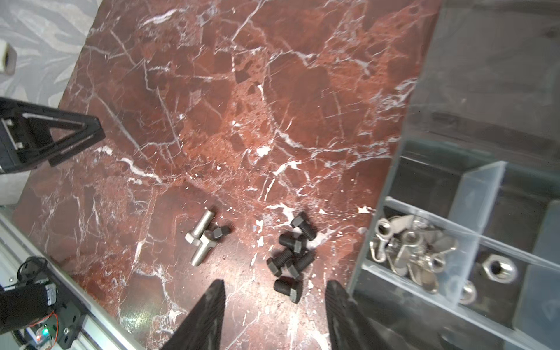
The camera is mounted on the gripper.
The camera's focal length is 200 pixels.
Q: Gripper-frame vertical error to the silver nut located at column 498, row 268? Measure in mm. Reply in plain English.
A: It's 76 mm down in the gripper's frame.
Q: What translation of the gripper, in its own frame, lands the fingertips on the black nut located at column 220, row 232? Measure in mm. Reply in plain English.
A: Shift 76 mm left, 102 mm down and 151 mm forward.
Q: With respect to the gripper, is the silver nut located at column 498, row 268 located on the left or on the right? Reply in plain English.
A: From what I can see, right.
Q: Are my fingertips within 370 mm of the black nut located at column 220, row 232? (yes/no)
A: yes
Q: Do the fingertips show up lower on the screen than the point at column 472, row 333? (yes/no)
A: No.
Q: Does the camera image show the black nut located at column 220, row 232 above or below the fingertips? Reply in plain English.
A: The black nut located at column 220, row 232 appears above the fingertips in the camera image.
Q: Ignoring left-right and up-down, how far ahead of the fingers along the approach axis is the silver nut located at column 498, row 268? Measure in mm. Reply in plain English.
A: Estimated 75 mm.
